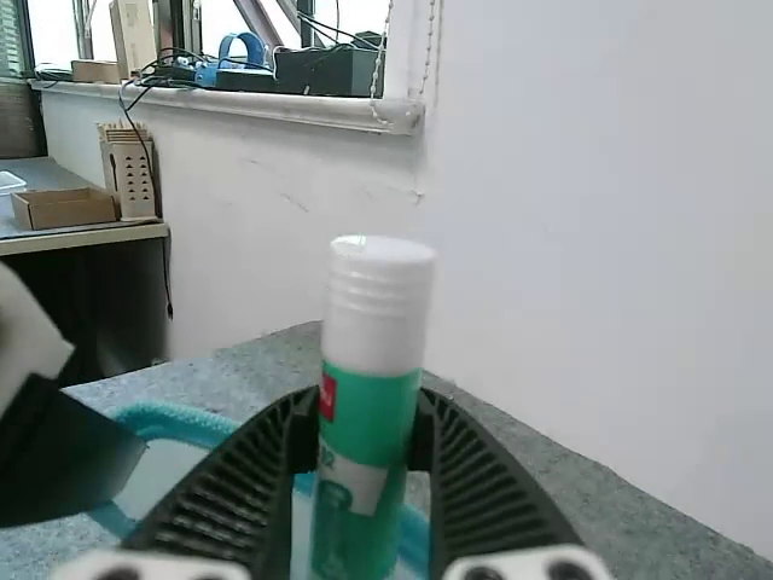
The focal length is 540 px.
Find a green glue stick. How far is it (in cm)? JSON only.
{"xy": [375, 303], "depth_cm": 10.4}
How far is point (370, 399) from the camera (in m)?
0.11
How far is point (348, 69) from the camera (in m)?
0.64
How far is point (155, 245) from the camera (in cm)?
118.0
